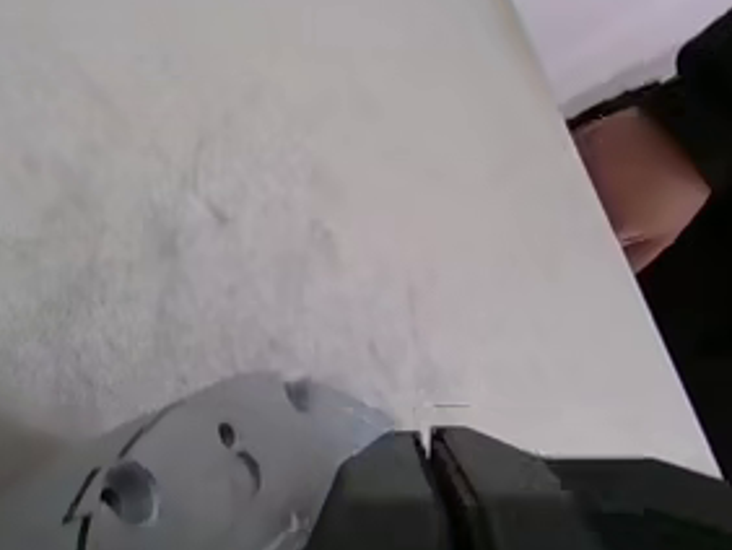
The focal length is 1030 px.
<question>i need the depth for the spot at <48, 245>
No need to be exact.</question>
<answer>15 cm</answer>
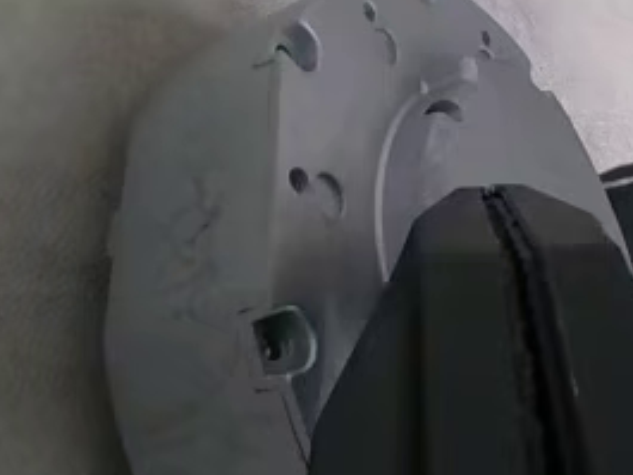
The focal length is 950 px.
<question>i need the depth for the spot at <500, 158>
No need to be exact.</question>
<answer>14 cm</answer>
